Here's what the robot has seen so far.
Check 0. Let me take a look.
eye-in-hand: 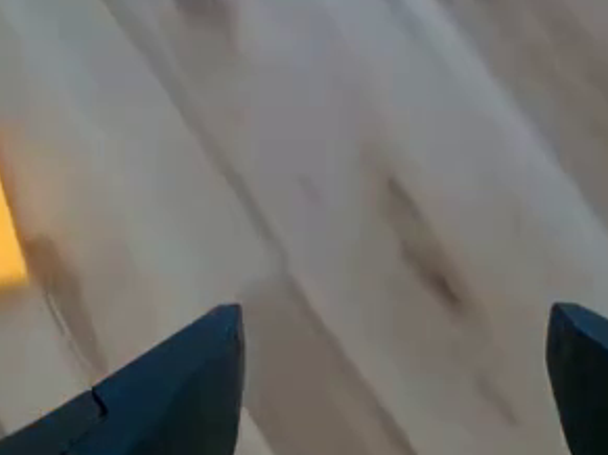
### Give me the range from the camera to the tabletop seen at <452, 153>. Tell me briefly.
21.3 cm, roughly.

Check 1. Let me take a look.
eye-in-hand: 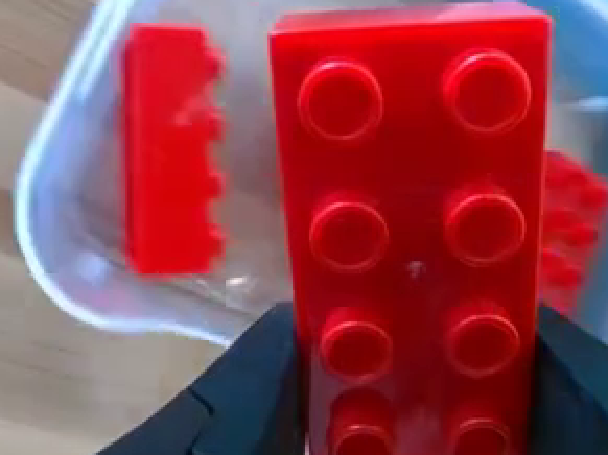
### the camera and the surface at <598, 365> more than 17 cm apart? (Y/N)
N

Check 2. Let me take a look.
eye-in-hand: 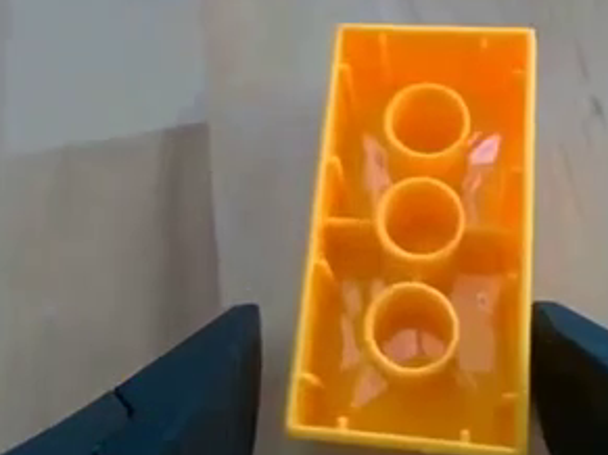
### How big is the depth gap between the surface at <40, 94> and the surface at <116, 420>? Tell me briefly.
Close to 6.9 cm.

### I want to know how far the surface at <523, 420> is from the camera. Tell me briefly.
8.5 cm, roughly.

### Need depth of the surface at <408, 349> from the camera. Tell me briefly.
It's 9.7 cm away.

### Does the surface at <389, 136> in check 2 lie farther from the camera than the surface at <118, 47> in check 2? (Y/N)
N

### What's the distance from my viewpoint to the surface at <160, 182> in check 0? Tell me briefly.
Somewhere near 24.2 cm.

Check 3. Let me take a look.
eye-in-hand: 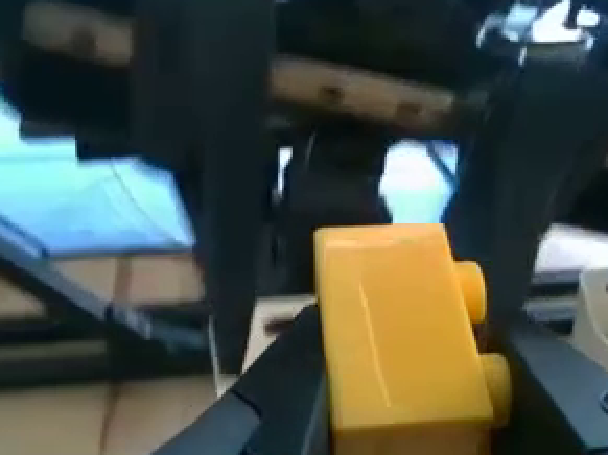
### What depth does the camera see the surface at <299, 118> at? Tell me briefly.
16.2 cm.

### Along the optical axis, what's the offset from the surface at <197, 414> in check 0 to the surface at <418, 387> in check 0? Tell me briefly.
13.5 cm behind.

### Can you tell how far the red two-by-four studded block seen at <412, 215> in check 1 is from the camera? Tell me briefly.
The depth is 7.7 cm.

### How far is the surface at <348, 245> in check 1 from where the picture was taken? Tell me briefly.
Around 7.7 cm.

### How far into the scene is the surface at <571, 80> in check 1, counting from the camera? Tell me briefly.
27.0 cm or so.

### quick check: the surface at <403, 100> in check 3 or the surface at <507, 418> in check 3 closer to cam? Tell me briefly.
The surface at <507, 418> in check 3 sits closer.

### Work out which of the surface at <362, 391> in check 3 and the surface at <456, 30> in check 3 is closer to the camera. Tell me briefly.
The surface at <362, 391> in check 3 is the nearer one.

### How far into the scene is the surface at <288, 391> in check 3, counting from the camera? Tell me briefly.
The surface at <288, 391> in check 3 sits about 7.5 cm away.

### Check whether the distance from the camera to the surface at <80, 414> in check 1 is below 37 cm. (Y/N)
Y

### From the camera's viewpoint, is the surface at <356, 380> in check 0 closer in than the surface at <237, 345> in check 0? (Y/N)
N

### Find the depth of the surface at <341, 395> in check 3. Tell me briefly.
Depth: 8.2 cm.

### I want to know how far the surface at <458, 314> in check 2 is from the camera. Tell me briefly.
Depth: 9.7 cm.

